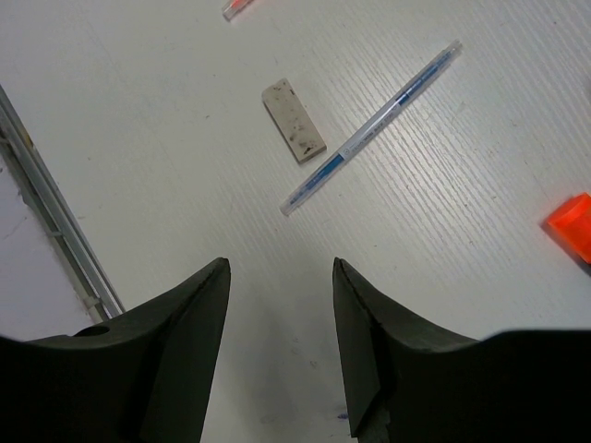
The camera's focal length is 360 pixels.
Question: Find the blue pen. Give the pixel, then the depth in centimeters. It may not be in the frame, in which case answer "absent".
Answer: [369, 129], 24 centimetres

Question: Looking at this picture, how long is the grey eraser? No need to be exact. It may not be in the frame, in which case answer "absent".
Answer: About 6 centimetres.

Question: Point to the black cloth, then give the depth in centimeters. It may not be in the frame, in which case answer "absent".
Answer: absent

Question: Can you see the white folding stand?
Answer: No.

